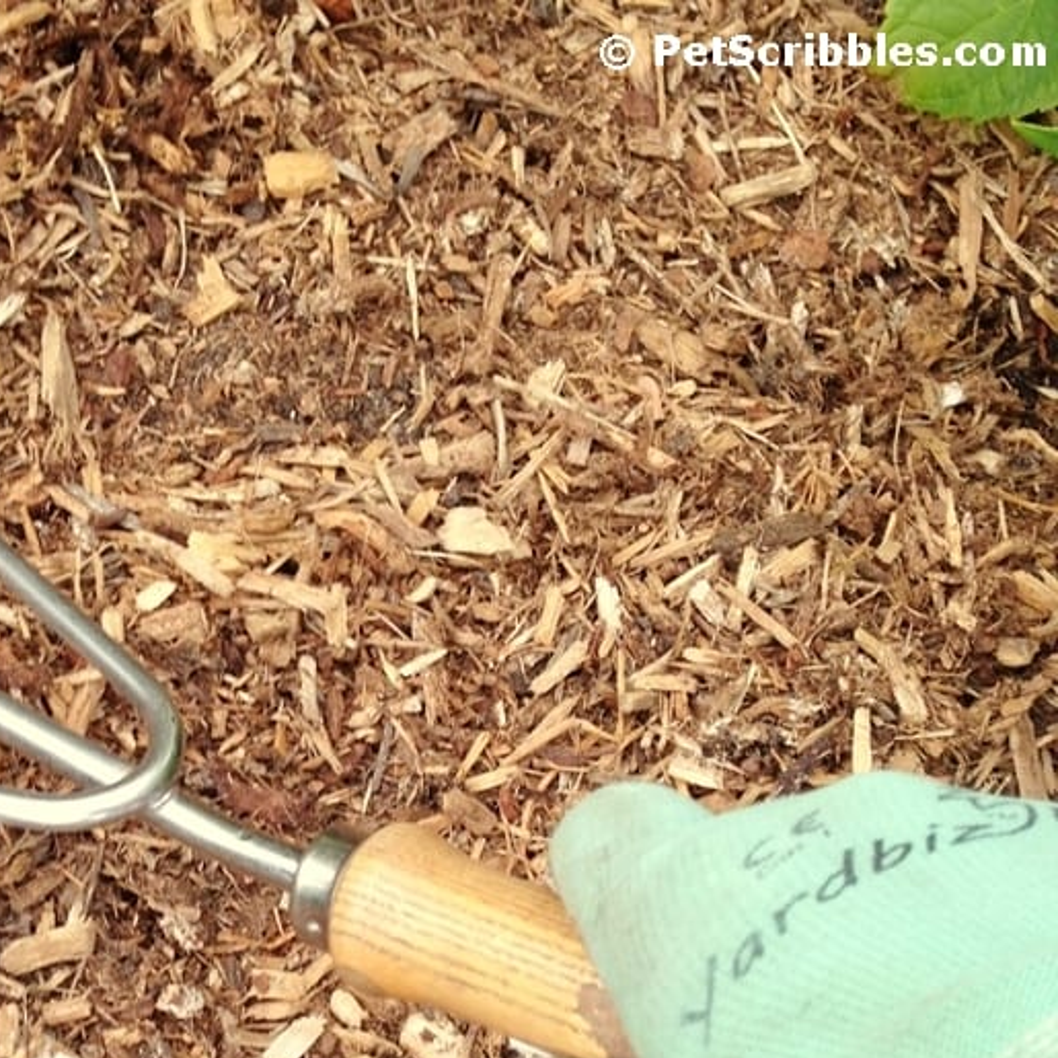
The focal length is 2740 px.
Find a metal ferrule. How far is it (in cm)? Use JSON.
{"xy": [317, 884], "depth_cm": 52.3}
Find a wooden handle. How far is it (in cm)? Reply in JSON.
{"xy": [471, 946], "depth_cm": 50.9}
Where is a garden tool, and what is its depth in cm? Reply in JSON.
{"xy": [331, 884], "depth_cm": 52.1}
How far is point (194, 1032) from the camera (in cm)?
65.0
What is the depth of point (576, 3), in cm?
73.2
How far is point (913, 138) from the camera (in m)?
0.728
